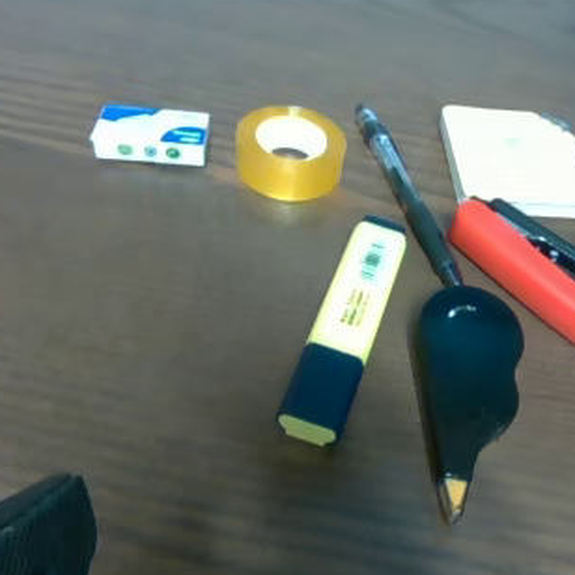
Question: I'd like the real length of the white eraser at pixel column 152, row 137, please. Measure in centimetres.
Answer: 5.4 cm.

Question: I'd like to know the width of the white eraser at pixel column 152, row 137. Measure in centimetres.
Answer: 2.8 cm.

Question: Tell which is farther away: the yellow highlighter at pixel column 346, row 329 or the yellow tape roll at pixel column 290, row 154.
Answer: The yellow tape roll.

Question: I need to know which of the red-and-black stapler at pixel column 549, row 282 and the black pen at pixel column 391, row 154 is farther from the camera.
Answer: The black pen.

